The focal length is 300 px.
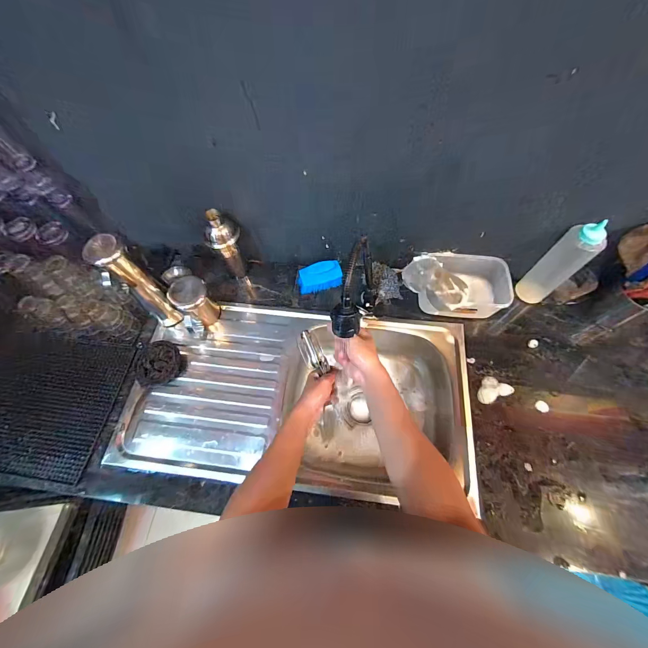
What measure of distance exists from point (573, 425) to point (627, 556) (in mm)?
221

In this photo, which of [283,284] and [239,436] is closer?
[239,436]

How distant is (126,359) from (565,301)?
3.555ft

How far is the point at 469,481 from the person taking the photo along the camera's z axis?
0.575 m

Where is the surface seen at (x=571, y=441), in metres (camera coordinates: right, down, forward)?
(0.503, 0.239, 0.602)

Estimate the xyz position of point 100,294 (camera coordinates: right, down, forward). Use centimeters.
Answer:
(-53.4, -7.2, 70.9)

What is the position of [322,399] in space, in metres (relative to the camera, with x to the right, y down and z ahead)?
(-0.002, 0.139, 0.548)

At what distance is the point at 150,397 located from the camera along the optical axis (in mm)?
656

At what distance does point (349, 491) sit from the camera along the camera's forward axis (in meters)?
0.564

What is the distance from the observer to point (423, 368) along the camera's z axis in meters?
0.771

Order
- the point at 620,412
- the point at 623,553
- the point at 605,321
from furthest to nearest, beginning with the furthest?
the point at 605,321
the point at 620,412
the point at 623,553

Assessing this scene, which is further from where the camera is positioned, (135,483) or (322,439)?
(322,439)

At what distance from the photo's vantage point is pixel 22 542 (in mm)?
915

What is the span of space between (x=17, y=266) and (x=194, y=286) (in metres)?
0.386

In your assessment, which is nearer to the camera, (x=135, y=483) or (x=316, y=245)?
(x=135, y=483)

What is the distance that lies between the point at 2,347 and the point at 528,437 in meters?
1.239

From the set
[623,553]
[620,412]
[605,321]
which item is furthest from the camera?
[605,321]

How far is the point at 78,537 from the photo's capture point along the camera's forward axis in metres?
1.066

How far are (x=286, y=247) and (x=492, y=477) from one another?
2.316ft

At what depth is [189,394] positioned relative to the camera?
2.177ft

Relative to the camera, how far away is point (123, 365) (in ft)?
2.303

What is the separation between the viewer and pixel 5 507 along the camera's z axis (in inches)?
32.31

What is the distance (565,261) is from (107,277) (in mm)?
940
